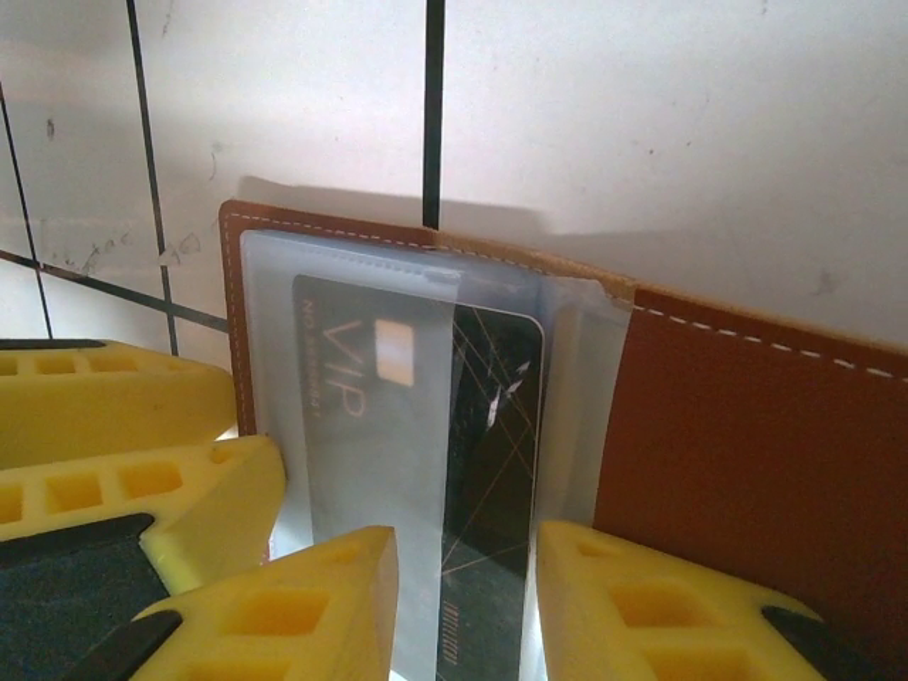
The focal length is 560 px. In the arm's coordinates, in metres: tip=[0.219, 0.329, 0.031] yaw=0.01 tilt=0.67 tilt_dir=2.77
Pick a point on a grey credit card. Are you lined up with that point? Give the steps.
Grey credit card: at (420, 386)
Spot straight below the gripper: (480, 541)
Error right in the image ≈ -0.011 m
Error up in the image ≈ 0.027 m
Image right, in the arm's axes = (cos(yaw), sin(yaw)) = (cos(0.01), sin(0.01)) = (1.000, 0.010)
Image up, in the arm's axes = (-sin(yaw), cos(yaw)) = (-0.010, 1.000)
Move = error right * image right + error up * image up = -0.011 * (1.000, 0.010) + 0.027 * (-0.010, 1.000) = (-0.011, 0.027) m
New position = tip + move = (0.219, 0.329) + (-0.011, 0.027) = (0.208, 0.356) m
Length of the move = sqrt((-0.011)^2 + 0.027^2) = 0.029 m
Lined up (within 0.02 m)? 0.029 >= 0.02, so no
